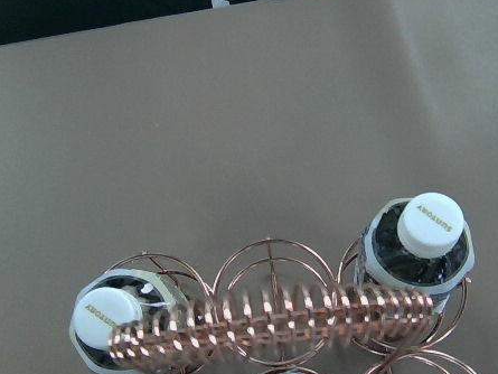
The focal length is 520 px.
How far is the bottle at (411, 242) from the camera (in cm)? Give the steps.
Actual size ≈ 6.1 cm
Endpoints: (368, 226), (472, 266)
Apparent size = sqrt((472 - 368)^2 + (266 - 226)^2) = 111 px
Depth = focal length * actual size / apparent size = 520 * 6.1 / 111 = 28.6 cm
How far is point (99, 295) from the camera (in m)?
0.255
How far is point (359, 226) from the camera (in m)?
0.481
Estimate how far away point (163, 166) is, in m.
0.507
